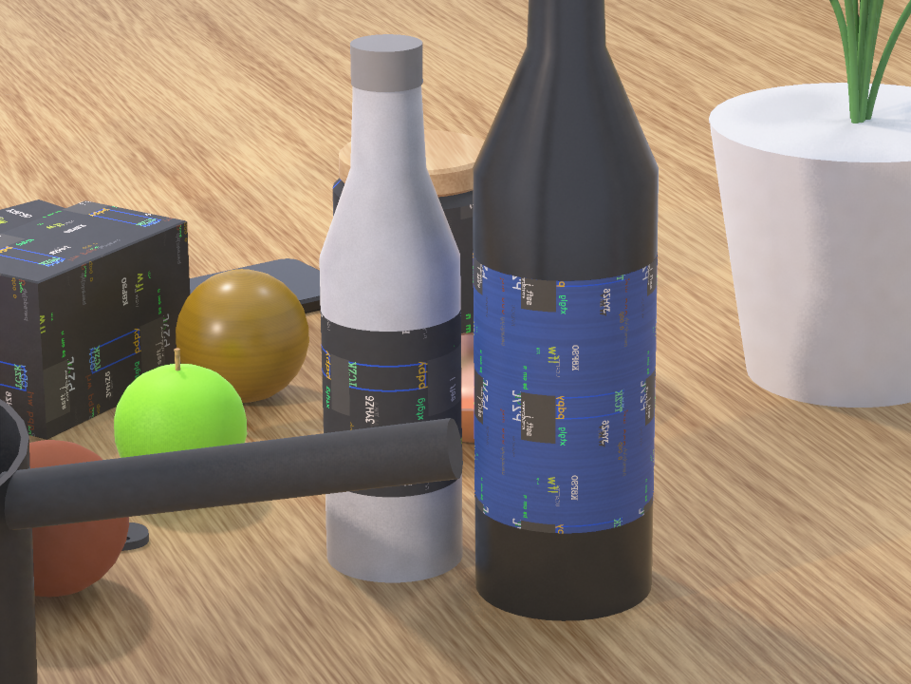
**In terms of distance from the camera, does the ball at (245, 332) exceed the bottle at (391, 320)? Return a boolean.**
True

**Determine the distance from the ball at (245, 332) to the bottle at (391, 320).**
About 0.22 m

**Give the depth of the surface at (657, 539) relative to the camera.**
About 1.29 m

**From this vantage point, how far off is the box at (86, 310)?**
About 1.41 m

